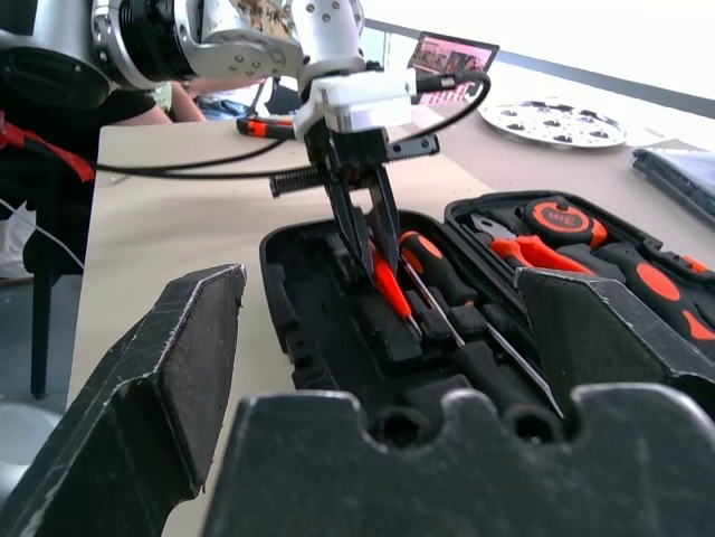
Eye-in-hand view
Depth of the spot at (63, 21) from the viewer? It's 0.272 metres away.
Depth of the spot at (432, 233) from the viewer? It's 0.335 metres away.
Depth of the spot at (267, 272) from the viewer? It's 0.277 metres away.
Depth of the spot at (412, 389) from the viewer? It's 0.215 metres away.
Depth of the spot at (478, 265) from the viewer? It's 0.292 metres away.
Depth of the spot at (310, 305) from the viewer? It's 0.278 metres away.
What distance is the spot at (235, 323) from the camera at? Its depth is about 0.096 metres.
